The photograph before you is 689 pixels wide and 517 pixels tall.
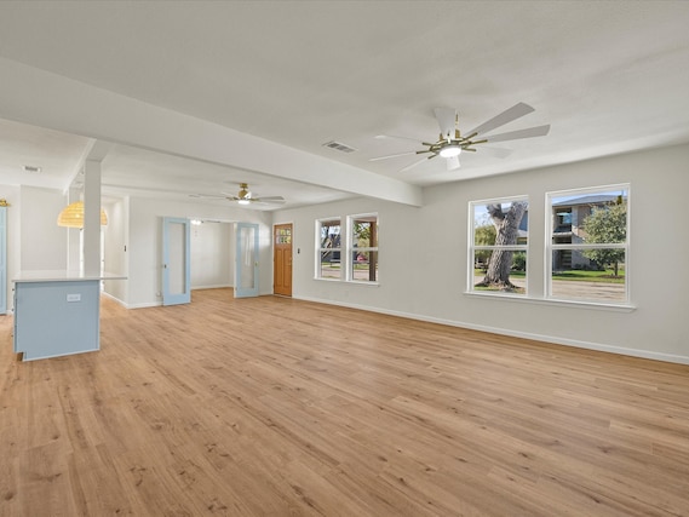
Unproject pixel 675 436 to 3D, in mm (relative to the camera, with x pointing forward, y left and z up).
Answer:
(2402, -2392, -1290)

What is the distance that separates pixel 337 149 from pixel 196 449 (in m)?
3.43

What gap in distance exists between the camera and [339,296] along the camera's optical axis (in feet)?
26.8

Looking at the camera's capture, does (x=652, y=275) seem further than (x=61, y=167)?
No

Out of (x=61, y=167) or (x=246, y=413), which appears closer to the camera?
(x=246, y=413)

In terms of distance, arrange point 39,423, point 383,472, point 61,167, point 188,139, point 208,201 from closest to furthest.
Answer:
point 383,472 → point 39,423 → point 188,139 → point 61,167 → point 208,201

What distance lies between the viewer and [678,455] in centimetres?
217

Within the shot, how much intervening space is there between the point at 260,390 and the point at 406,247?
4.46 metres

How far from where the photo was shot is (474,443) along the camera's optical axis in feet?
7.42

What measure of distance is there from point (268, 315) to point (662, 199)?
6472mm

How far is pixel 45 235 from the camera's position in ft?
21.4

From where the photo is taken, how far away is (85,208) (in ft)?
13.8

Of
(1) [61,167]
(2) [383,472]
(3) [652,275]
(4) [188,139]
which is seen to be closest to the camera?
(2) [383,472]

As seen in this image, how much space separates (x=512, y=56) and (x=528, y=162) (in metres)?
2.86

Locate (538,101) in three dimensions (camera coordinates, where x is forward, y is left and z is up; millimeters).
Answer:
(2849, -1673, 1361)

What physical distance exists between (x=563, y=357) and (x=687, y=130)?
9.33ft

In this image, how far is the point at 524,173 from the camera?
5.16m

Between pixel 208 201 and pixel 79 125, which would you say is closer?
pixel 79 125

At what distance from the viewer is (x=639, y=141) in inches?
151

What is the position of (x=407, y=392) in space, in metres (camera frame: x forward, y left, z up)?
(3.08, -0.59, -1.27)

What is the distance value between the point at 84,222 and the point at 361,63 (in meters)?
4.09

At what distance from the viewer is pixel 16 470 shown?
1883 millimetres

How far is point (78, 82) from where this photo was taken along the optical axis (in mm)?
2536
